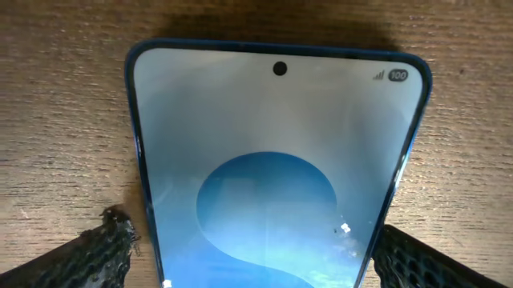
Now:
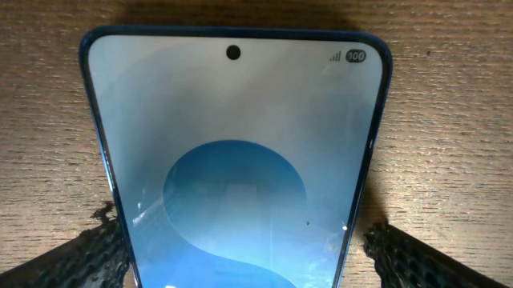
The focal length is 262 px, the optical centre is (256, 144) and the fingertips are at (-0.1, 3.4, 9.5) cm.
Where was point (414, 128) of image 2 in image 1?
[441, 142]
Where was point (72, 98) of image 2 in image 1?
[108, 106]
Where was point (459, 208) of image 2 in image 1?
[476, 217]
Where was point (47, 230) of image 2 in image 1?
[72, 233]
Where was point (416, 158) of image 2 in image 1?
[440, 170]
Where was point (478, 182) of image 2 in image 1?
[497, 193]
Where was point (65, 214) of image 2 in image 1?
[91, 218]
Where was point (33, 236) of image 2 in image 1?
[57, 239]
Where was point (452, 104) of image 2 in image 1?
[479, 120]
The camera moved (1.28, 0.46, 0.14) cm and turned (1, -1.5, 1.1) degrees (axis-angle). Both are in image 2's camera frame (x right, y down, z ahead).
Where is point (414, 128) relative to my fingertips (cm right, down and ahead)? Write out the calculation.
Match in image 1: (441, 142)
Lens distortion: small
Without the rotation = (441, 142) rotated by (-1, 1.5, -1.1) degrees = (451, 143)
Shift in x = 451 - 414 = 37 px
Pixels from centre = 451 - 256 = 195 px
Depth = (focal length * move right - pixels from centre * move ahead) / shift = (262 * 1.28 - 195 * 0.14) / 37 = (335.36 - 27.3) / 37 = 308.06 / 37 = 8.3 cm
Right of the camera = (x - centre x) * depth / focal length = (414 - 256) * 8.3 / 262 = 5.0 cm
Down from the camera = (y - centre y) * depth / focal length = (128 - 144) * 8.3 / 262 = -0.5 cm
Offset = (right, down, depth) - fingertips = (5.0, -0.5, 8.3) - (-0.1, 3.4, 9.5) = (5.1, -3.9, -1.2) cm
Is that point where the fingertips would close? no
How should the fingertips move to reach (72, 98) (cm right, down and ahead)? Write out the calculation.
Match in image 1: (108, 106)
Lens distortion: small
Without the rotation = (108, 106) rotated by (-1, 1.5, -1.1) degrees = (117, 114)
Shift in x = 117 - 72 = 45 px
Pixels from centre = 117 - 256 = -139 px
Depth = (focal length * move right - pixels from centre * move ahead) / shift = (262 * 1.28 - (-139) * 0.14) / 45 = (335.36 - (-19.46)) / 45 = 354.82 / 45 = 7.9 cm
Right of the camera = (x - centre x) * depth / focal length = (72 - 256) * 7.9 / 262 = -5.5 cm
Down from the camera = (y - centre y) * depth / focal length = (98 - 144) * 7.9 / 262 = -1.4 cm
Offset = (right, down, depth) - fingertips = (-5.5, -1.4, 7.9) - (-0.1, 3.4, 9.5) = (-5.4, -4.8, -1.6) cm
Is that point where the fingertips would close? no
